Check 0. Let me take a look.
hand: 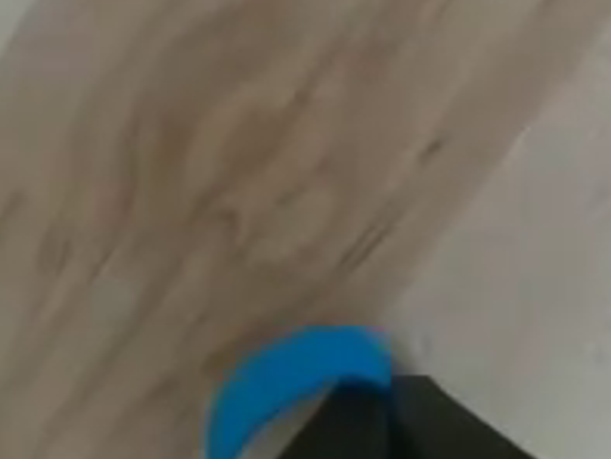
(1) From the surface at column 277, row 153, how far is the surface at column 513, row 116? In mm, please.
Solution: About 24 mm
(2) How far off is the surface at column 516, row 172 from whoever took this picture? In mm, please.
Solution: About 105 mm
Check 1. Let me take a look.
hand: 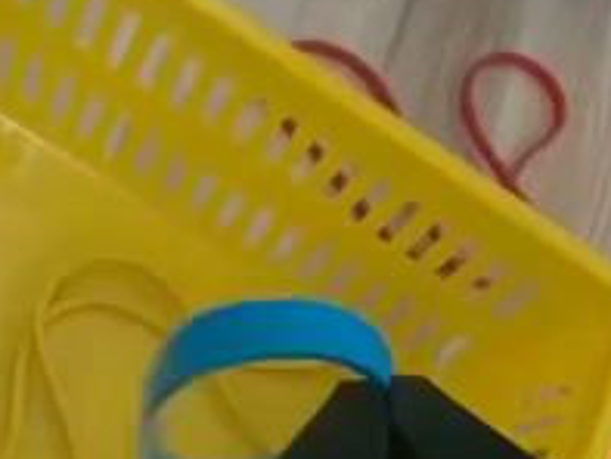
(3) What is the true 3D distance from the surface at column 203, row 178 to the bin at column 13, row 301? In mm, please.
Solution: About 46 mm
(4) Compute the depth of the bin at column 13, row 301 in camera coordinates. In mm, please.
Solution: About 203 mm
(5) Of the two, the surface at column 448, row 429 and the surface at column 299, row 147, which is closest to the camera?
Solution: The surface at column 448, row 429
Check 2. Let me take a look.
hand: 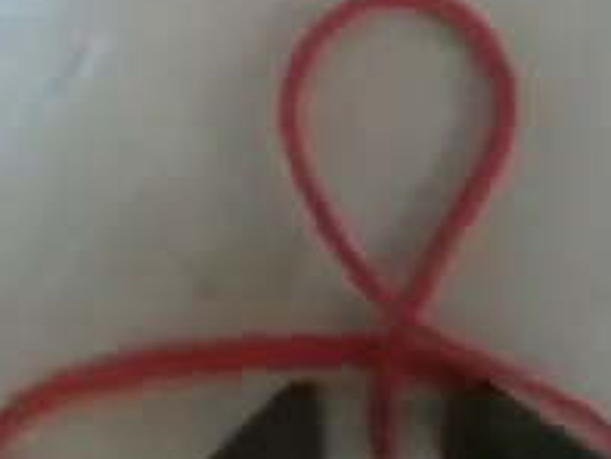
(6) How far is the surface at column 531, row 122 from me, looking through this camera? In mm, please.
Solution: About 103 mm
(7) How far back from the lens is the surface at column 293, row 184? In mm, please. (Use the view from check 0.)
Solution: About 102 mm
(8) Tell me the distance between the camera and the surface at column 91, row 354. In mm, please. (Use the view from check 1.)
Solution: About 204 mm
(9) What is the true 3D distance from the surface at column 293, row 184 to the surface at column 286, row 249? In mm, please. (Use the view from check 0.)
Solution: About 7 mm
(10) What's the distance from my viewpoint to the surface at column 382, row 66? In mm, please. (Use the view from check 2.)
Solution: About 101 mm
